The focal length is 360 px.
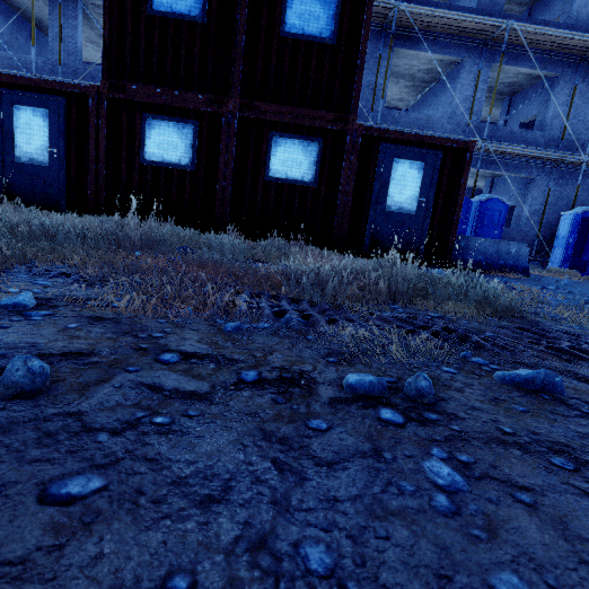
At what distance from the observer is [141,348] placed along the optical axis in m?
1.39

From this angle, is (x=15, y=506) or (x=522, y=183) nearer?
(x=15, y=506)

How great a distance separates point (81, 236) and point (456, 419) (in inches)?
150

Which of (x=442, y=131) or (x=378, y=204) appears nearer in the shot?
(x=378, y=204)

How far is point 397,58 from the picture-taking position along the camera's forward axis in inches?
629

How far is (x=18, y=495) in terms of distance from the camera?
0.65m

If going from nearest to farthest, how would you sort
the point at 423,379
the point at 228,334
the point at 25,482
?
the point at 25,482, the point at 423,379, the point at 228,334

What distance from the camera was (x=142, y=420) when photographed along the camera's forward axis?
93 cm

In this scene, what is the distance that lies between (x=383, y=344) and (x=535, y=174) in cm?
1751

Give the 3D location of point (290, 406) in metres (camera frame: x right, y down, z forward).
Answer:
(-0.01, 0.34, 1.09)

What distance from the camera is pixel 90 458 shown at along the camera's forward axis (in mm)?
766

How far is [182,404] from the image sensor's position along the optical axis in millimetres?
1025

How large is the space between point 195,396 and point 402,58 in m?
19.0

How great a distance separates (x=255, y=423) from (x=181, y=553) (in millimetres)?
410

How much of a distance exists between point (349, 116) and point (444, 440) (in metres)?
7.28

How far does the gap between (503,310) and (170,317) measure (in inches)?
104

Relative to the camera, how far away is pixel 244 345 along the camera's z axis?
1.56 m

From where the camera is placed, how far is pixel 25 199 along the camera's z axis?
23.6ft

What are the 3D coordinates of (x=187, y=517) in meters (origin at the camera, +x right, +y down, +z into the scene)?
(-0.19, 0.40, 0.65)

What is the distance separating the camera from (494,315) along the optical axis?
2.99m

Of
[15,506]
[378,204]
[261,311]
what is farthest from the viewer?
[378,204]

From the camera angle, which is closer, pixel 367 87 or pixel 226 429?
pixel 226 429

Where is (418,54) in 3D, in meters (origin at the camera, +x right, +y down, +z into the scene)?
(4.93, -9.59, 14.49)
